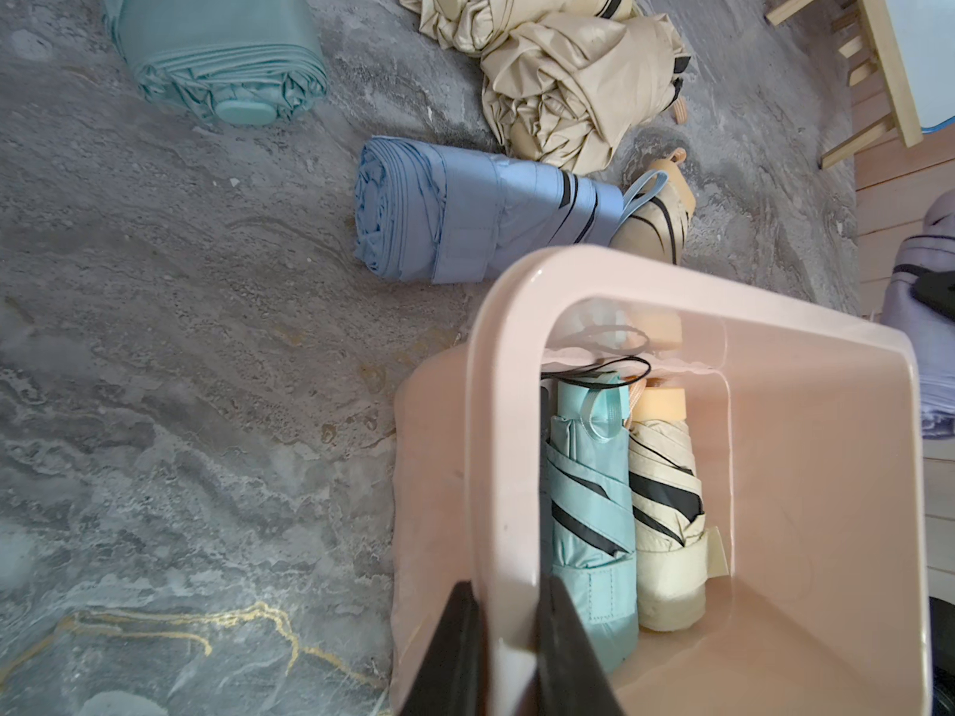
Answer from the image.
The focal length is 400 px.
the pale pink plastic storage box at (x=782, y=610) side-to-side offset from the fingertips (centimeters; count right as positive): 17.0
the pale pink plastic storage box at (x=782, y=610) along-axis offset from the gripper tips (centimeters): 9.4
